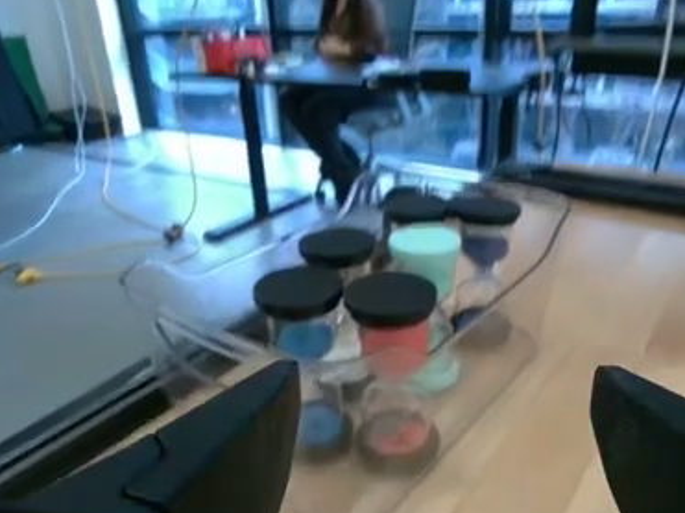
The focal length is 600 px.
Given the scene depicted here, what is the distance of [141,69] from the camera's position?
5149mm

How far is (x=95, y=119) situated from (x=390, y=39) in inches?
126.80

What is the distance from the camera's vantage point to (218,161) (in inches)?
172.50

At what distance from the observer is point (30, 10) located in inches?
193.45

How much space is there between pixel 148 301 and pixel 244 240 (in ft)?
8.96

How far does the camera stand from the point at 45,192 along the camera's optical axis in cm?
398.1

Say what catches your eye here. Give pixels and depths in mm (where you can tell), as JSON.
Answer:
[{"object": "clear tray", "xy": [532, 250]}, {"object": "cylinders", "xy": [386, 316], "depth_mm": 278}]

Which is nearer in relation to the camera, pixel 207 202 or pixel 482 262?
pixel 482 262

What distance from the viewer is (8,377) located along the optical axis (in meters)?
2.01

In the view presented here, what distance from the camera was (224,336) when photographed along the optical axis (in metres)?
0.27

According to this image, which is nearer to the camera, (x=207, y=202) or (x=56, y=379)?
(x=56, y=379)

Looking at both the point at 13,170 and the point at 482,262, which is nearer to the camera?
the point at 482,262

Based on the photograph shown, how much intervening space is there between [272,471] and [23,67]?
5.76 meters

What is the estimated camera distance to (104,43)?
5.04 meters

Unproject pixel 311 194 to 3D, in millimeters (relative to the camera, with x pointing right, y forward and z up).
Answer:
(-177, 3589, 362)

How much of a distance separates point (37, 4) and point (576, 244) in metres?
5.41

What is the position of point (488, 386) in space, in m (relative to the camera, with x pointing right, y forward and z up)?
(0.097, 0.388, -0.087)

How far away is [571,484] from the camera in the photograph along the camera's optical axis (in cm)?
30.4
